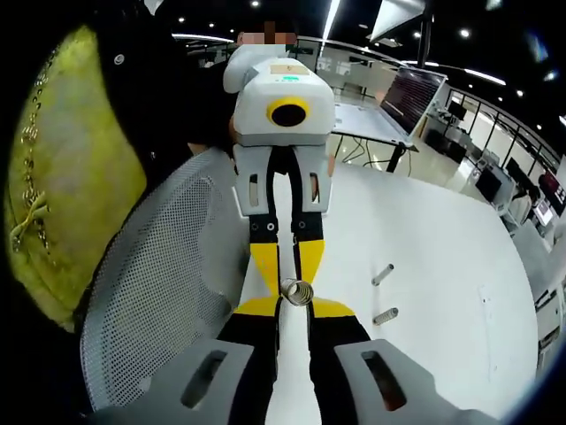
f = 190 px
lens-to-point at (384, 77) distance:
3.617 m
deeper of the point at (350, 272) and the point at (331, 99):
the point at (350, 272)
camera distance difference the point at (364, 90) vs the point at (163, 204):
3.958 m
